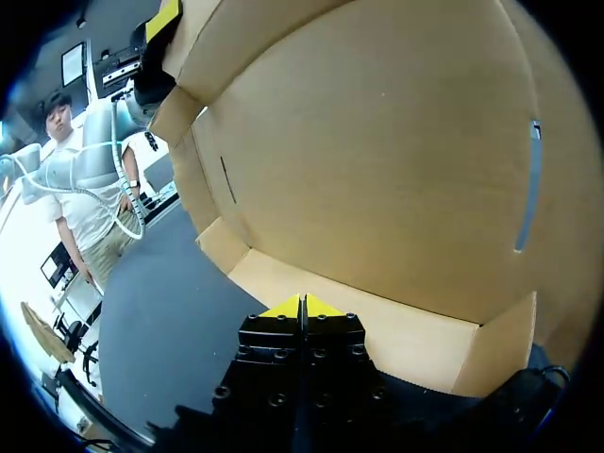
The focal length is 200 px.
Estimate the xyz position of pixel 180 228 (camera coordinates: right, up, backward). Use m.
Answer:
(-0.243, -0.004, -0.338)

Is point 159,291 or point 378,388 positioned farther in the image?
point 159,291

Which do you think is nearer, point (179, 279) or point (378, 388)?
point (378, 388)

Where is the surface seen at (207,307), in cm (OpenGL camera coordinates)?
(-7.9, -6.6, -14.0)

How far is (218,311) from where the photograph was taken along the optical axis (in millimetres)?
132

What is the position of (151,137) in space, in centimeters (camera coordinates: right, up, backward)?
(-128.8, 75.5, -118.0)

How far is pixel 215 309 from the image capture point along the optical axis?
0.444ft

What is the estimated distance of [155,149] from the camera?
4.168 ft

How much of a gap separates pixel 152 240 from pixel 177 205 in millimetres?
223

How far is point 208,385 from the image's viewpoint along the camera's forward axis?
0.08 metres

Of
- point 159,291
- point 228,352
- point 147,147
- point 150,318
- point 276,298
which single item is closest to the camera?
point 228,352

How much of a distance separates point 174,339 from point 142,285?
0.519ft

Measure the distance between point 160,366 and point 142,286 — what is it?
6.70 inches

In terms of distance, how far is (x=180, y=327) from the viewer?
0.414ft

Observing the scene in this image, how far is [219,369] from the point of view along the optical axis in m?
0.09

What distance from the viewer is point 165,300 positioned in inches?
6.44

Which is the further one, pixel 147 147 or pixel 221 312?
pixel 147 147

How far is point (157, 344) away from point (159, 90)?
0.27 meters

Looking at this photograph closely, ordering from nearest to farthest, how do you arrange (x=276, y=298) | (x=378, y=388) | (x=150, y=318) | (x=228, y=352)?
(x=378, y=388), (x=228, y=352), (x=276, y=298), (x=150, y=318)

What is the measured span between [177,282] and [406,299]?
0.22 meters

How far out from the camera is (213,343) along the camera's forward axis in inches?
4.24

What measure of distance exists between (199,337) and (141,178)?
3.12m

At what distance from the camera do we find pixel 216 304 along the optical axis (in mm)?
139
